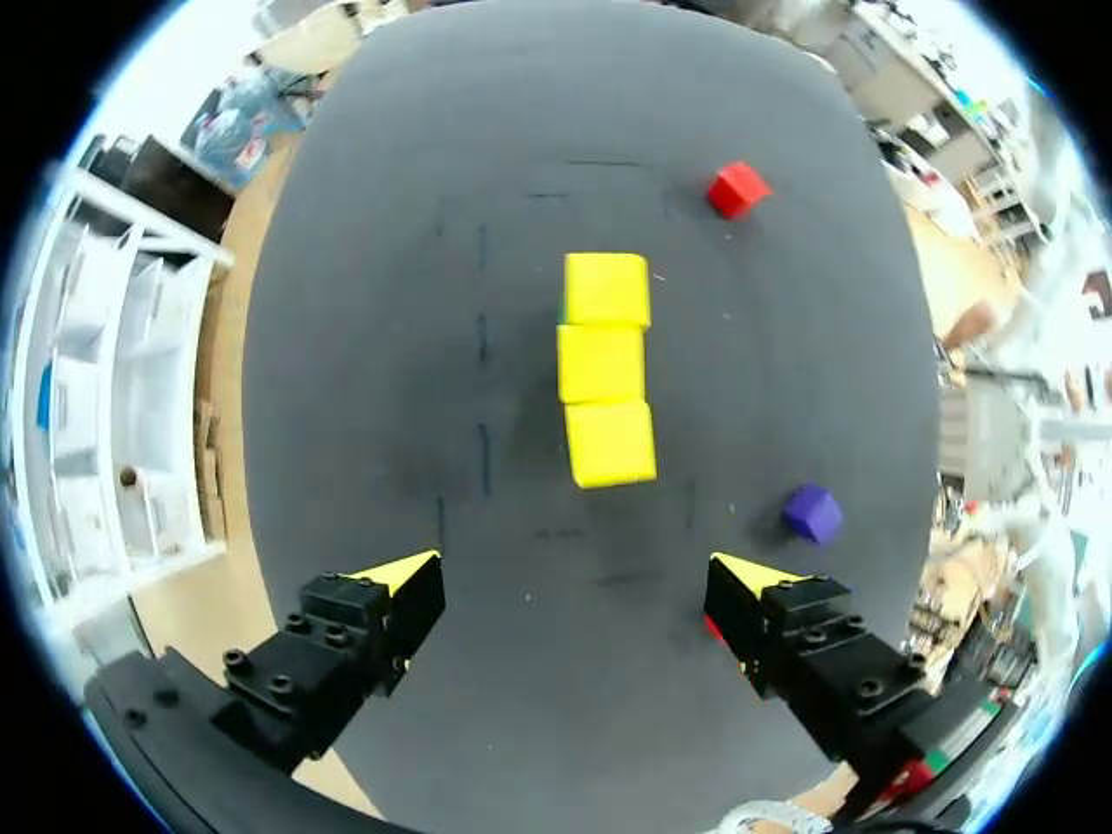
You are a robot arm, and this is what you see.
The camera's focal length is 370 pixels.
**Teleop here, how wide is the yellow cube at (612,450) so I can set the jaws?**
32 mm

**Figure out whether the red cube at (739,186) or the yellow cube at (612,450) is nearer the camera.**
the yellow cube

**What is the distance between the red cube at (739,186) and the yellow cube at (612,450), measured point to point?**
215 mm

